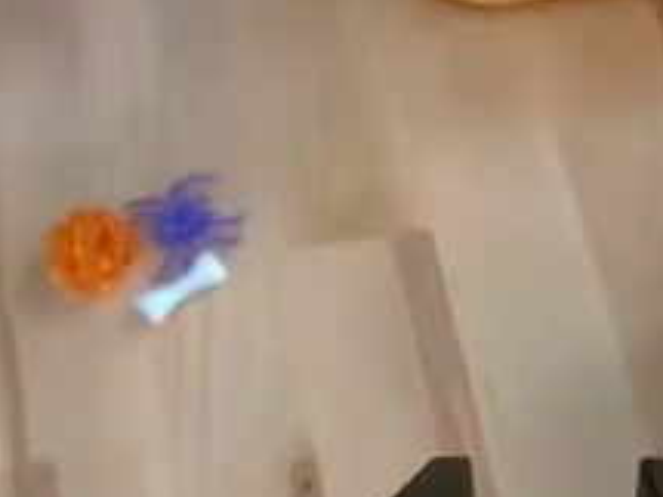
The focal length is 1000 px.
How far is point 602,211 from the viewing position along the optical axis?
0.29 m

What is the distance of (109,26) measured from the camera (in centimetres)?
32.1

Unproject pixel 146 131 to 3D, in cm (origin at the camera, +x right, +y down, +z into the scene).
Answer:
(-5.2, -3.3, 30.4)

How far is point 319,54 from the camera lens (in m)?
0.32

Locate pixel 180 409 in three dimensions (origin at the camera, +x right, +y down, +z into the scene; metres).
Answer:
(-0.039, 0.042, 0.267)

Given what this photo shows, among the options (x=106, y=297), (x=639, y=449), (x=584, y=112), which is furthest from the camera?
(x=584, y=112)

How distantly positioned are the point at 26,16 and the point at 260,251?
106 millimetres

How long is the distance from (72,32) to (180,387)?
11.9 cm

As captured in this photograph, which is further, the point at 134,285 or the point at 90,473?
the point at 134,285

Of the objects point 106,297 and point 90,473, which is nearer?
point 90,473

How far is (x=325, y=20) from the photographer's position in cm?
32.0

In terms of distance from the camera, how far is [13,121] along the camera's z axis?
30.7cm

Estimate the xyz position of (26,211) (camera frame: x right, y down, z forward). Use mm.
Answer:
(-83, -9, 294)

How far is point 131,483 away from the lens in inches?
10.20

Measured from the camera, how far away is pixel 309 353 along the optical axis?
273mm

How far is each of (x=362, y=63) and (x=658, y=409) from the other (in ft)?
0.45

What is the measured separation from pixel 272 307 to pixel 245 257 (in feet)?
0.06

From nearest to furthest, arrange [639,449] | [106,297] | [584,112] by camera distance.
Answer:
[639,449] → [106,297] → [584,112]

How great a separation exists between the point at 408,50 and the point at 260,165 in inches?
2.35

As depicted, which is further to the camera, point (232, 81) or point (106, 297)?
point (232, 81)

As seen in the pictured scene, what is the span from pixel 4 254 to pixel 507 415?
0.471 feet

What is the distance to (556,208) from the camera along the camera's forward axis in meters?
0.29

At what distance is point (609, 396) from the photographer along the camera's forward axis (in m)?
0.26
